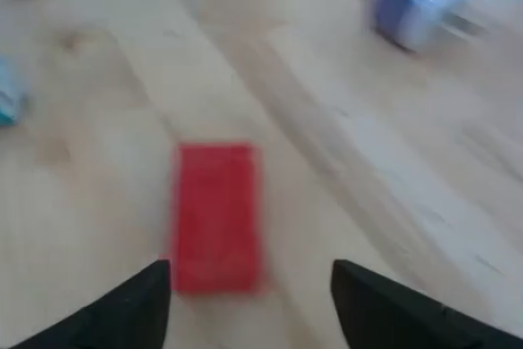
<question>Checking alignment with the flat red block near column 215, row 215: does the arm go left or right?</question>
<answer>left</answer>
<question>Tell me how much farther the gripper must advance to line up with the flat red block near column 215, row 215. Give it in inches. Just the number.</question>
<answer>1.2</answer>
